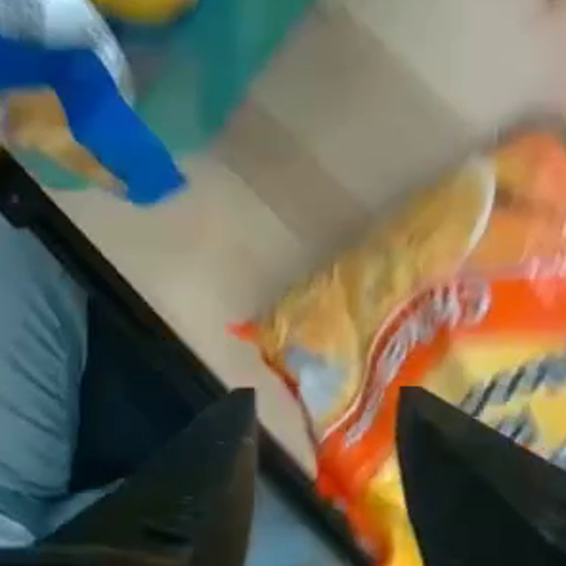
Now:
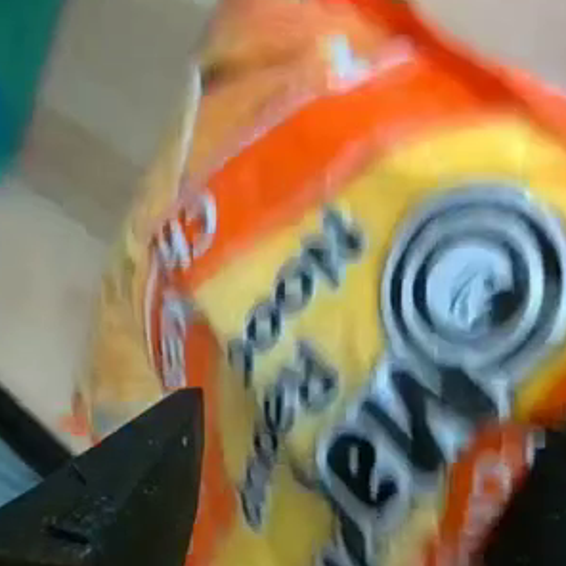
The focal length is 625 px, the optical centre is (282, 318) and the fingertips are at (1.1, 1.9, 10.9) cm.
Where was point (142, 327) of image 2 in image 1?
[373, 321]
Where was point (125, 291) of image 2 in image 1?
[370, 295]
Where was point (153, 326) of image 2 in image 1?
[388, 328]
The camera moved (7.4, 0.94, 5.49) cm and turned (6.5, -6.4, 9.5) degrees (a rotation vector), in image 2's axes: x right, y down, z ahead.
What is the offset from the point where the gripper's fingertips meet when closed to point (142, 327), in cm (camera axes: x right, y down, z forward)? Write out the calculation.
Same point in image 1: (373, 321)
Lens distortion: small
With the camera's turn undone = (373, 321) rotated by (-6.5, 6.4, -9.5) degrees = (451, 371)
Disparity in x = 451 - 142 = 309 px
Pixels from centre = 451 - 282 = 169 px
Depth = (focal length * move right - pixels from centre * move ahead) / disparity = (625 * 7.4 - 169 * 5.49) / 309 = (4625 - 927.81) / 309 = 3697.19 / 309 = 12.0 cm
Right of the camera = (x - centre x) * depth / focal length = (142 - 282) * 12.0 / 625 = -2.7 cm
Down from the camera = (y - centre y) * depth / focal length = (327 - 318) * 12.0 / 625 = 0.2 cm
Offset = (right, down, depth) - fingertips = (-2.7, 0.2, 12.0) - (1.1, 1.9, 10.9) = (-3.8, -1.7, 1.1) cm
Would the fingertips close on that exact spot? maybe
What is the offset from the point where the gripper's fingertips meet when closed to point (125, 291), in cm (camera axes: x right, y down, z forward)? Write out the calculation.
Same point in image 1: (370, 295)
Lens distortion: small
With the camera's turn undone = (370, 295) rotated by (-6.5, 6.4, -9.5) degrees = (443, 346)
Disparity in x = 443 - 125 = 318 px
Pixels from centre = 443 - 282 = 161 px
Depth = (focal length * move right - pixels from centre * move ahead) / disparity = (625 * 7.4 - 161 * 5.49) / 318 = (4625 - 883.89) / 318 = 3741.11 / 318 = 11.8 cm
Right of the camera = (x - centre x) * depth / focal length = (125 - 282) * 11.8 / 625 = -3.0 cm
Down from the camera = (y - centre y) * depth / focal length = (291 - 318) * 11.8 / 625 = -0.5 cm
Offset = (right, down, depth) - fingertips = (-3.0, -0.5, 11.8) - (1.1, 1.9, 10.9) = (-4.1, -2.4, 0.9) cm
Would the fingertips close on that exact spot? no
